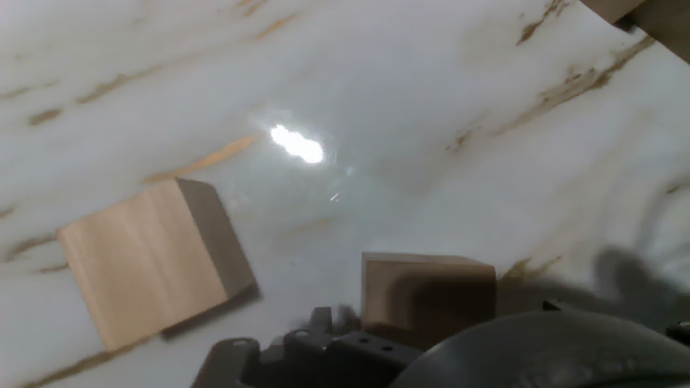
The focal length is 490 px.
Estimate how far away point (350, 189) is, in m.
0.278
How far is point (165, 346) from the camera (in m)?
0.272
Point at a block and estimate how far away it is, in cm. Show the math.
Position in the image: (156, 259)
Edge pixels: (129, 198), (183, 319)
Span in the image = sqrt((183 - 129)^2 + (319 - 198)^2) = 133 px
Real span: about 5.9 cm
Distance from the camera = focal length * real span / span in the image = 490 * 5.9 / 133 = 21.7 cm
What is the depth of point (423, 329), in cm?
21.3
